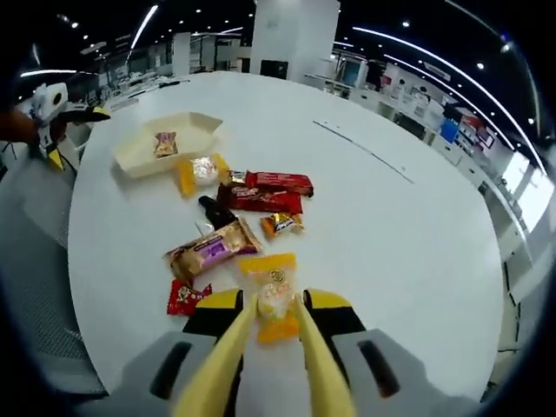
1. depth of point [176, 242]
16.4 cm
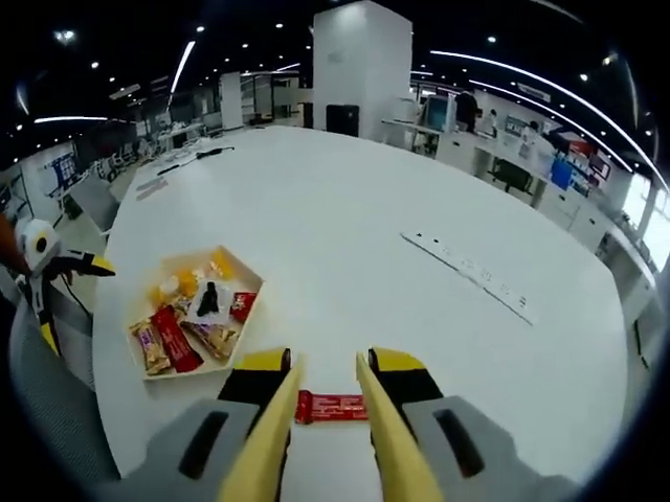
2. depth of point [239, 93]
460.4 cm
